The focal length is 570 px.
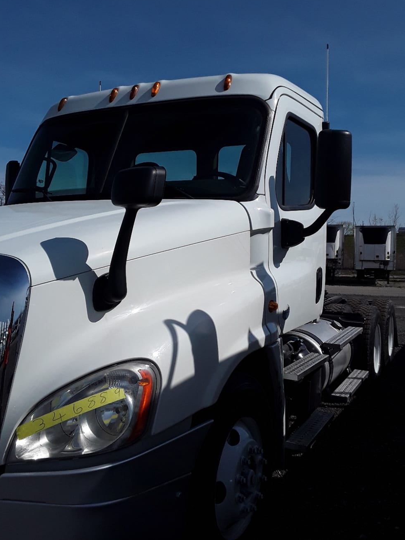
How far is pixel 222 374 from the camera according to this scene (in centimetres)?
265

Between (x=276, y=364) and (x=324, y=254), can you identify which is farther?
(x=324, y=254)

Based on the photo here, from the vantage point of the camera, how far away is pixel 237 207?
128 inches

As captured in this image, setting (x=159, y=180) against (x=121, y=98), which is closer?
(x=159, y=180)

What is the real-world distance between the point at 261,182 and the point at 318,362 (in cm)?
149

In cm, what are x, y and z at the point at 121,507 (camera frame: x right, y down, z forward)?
(-29, 84, 203)

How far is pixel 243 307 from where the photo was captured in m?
2.99

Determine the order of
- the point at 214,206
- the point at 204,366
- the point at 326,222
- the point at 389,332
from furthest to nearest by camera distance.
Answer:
the point at 389,332 → the point at 326,222 → the point at 214,206 → the point at 204,366

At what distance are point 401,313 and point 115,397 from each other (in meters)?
14.0

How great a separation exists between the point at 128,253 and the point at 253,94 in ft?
5.78

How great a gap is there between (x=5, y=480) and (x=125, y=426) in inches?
17.2

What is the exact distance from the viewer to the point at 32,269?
2.12 meters

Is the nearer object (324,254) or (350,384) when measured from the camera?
(324,254)

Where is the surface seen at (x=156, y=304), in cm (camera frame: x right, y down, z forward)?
(-20, 15, 252)

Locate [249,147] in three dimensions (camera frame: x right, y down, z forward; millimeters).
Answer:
(295, -768, 3559)

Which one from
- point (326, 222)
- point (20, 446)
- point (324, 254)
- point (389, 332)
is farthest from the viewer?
point (389, 332)

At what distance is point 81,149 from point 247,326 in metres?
1.83

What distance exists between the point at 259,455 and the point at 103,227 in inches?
58.2

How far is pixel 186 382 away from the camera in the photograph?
2.37m

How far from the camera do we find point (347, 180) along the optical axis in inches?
130

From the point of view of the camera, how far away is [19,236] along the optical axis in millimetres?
2392

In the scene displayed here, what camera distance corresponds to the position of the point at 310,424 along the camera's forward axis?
4140 millimetres

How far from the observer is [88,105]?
161 inches
